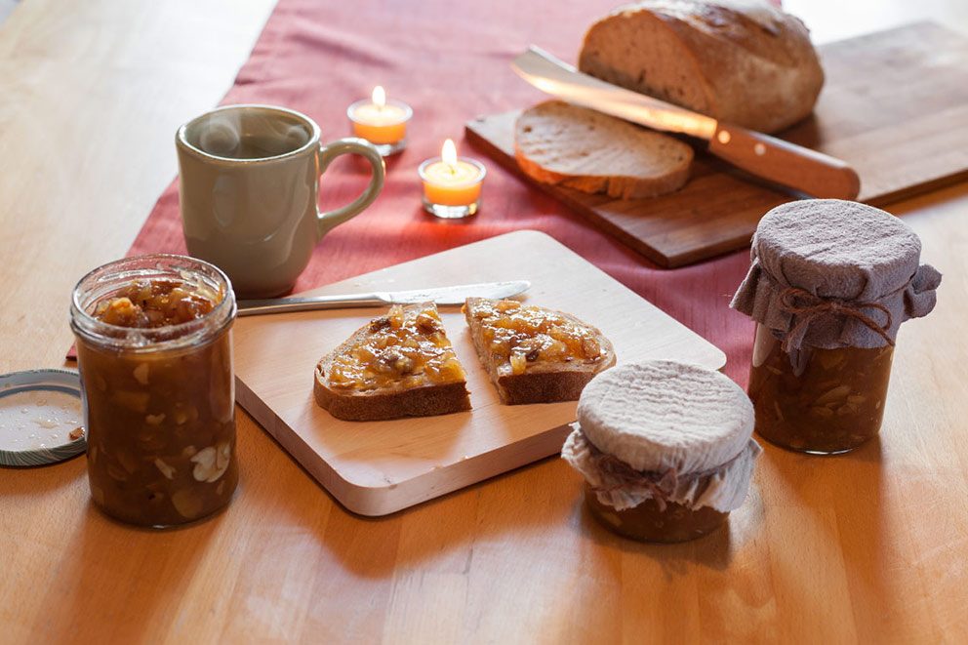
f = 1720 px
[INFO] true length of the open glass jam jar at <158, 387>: 13.9cm
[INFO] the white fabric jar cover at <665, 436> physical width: 9.5cm
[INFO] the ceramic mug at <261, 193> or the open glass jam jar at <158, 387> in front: the open glass jam jar
